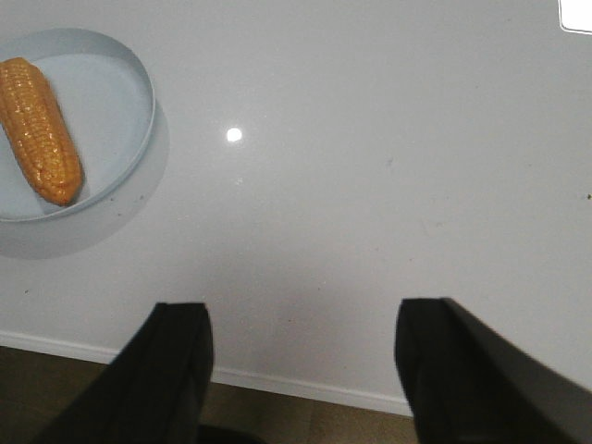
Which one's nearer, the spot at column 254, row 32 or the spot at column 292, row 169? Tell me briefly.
Pretty sure it's the spot at column 292, row 169.

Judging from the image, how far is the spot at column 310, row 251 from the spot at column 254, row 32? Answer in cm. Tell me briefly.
Approximately 21.7 cm.

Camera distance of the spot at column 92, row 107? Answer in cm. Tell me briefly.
The depth is 39.4 cm.

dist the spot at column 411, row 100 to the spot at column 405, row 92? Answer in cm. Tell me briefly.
Roughly 1.0 cm.

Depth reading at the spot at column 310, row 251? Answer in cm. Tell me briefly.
Somewhere near 33.9 cm.

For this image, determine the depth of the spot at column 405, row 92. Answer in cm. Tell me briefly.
39.3 cm from the camera.

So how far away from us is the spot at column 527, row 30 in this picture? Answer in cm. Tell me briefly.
Somewhere near 41.6 cm.

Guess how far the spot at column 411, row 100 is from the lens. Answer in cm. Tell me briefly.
38.9 cm.

